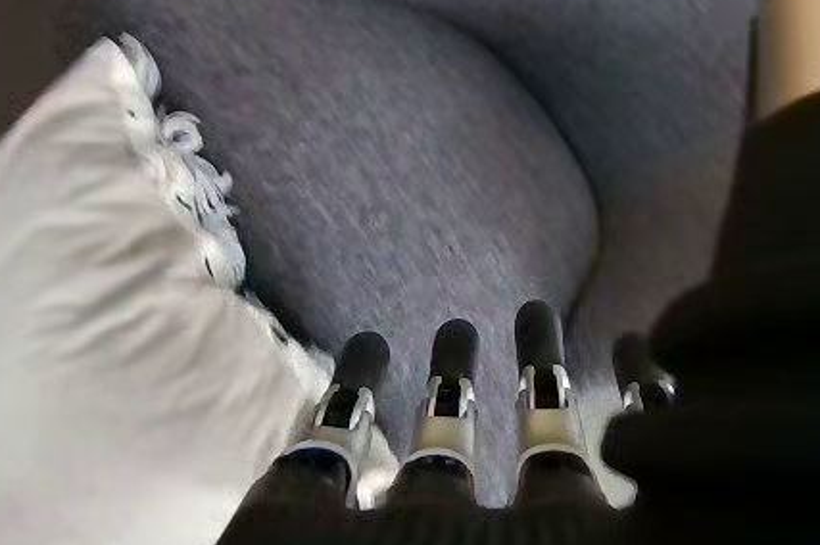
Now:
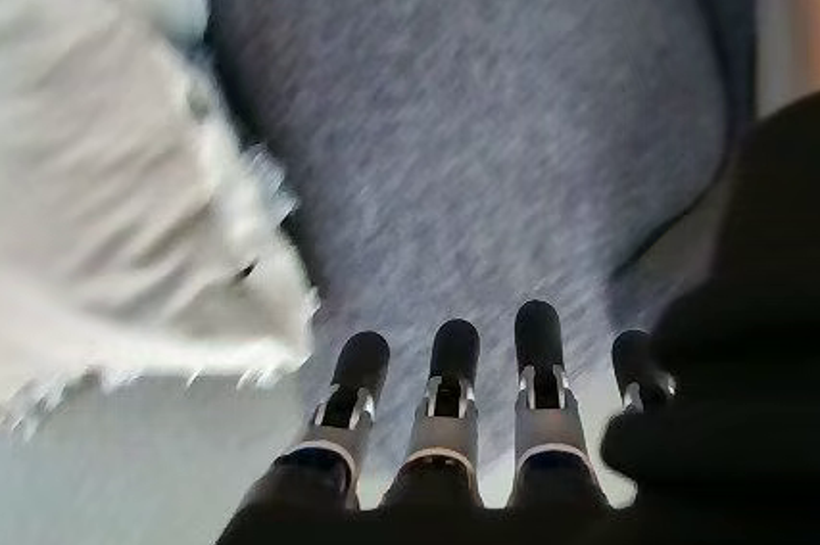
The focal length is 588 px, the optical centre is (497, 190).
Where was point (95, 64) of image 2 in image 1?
[220, 334]
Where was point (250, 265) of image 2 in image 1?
hidden
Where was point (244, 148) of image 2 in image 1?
[309, 353]
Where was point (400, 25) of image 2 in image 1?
[381, 236]
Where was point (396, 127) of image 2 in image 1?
[401, 303]
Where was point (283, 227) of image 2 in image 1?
hidden
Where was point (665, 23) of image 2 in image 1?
[532, 148]
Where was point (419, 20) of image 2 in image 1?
[392, 226]
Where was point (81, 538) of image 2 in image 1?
out of view
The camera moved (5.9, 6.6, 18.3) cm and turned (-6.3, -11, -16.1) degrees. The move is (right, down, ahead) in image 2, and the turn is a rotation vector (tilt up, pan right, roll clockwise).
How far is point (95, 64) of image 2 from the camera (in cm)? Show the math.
In image 1: (220, 334)
Lens distortion: small
With the camera's turn undone = (220, 334) rotated by (6.3, 11, 16.1) degrees = (332, 200)
Parallax in x = 332 - 95 = 237 px
Pixels from centre = 332 - 497 = -165 px
Depth = (focal length * move right - pixels from centre * move ahead) / parallax = (588 * 5.9 - (-165) * 18.3) / 237 = (3469.2 - (-3019.5)) / 237 = 6488.7 / 237 = 27.4 cm
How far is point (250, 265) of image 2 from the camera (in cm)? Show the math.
In image 1: hidden, so can't triangulate
Estimated depth: about 29.5 cm
